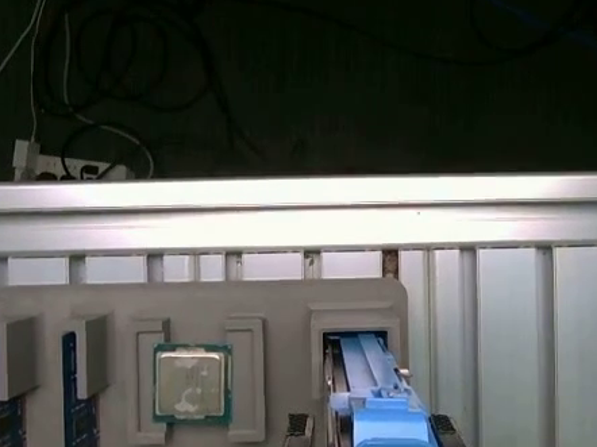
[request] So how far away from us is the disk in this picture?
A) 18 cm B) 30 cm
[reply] A)
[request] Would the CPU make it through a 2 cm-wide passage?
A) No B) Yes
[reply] A)
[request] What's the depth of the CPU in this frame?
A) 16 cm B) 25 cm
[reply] B)
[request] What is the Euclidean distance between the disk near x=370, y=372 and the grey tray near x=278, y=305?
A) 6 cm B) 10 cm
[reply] B)
